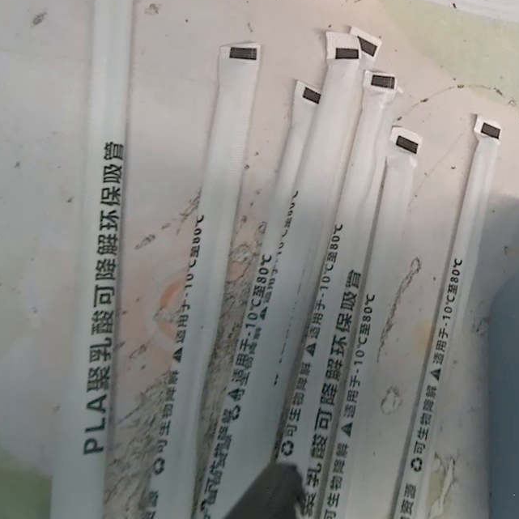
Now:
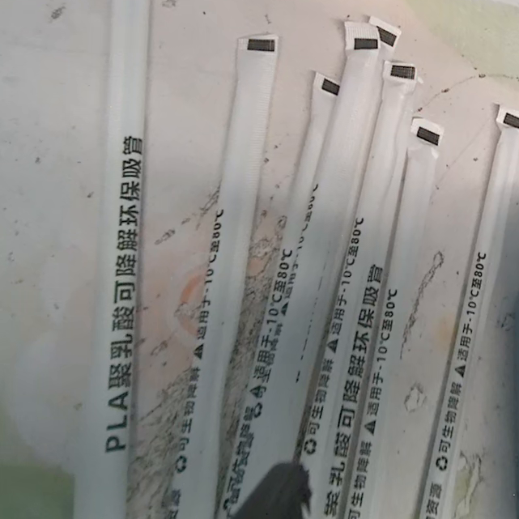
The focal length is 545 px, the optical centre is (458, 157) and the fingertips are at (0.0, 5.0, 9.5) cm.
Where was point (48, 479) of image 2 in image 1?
[25, 481]
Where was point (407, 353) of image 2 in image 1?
[384, 357]
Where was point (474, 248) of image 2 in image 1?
[450, 255]
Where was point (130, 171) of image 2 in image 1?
[111, 176]
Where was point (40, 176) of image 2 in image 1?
[19, 180]
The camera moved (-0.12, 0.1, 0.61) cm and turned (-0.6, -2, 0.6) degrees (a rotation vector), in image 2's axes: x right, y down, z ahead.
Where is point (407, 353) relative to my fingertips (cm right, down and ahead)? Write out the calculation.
Same point in image 1: (384, 357)
Lens distortion: small
Without the rotation = (384, 357) rotated by (0.6, 2, -0.6) degrees = (406, 350)
Disparity in y = 350 - 353 = -3 px, too small to triangulate
Estimated depth ≈ 19.6 cm
Right of the camera ≈ -1.8 cm
Down from the camera ≈ 6.6 cm
From the fingertips = (right, down, depth) - fingertips = (-1.8, 6.6, 19.6) - (0.0, 5.0, 9.5) = (-1.8, 1.6, 10.1) cm
Would closing now pinch that exact spot? no
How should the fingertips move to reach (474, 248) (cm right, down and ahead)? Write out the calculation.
Same point in image 1: (450, 255)
Lens distortion: small
Without the rotation = (450, 255) rotated by (0.6, 2, -0.6) degrees = (470, 249)
Disparity in x = 470 - 474 = -4 px, too small to triangulate
Estimated depth ≈ 22.2 cm
Right of the camera ≈ 0.6 cm
Down from the camera ≈ 3.5 cm
From the fingertips = (right, down, depth) - fingertips = (0.6, 3.5, 22.2) - (0.0, 5.0, 9.5) = (0.6, -1.5, 12.7) cm
Would closing now pinch that exact spot? no
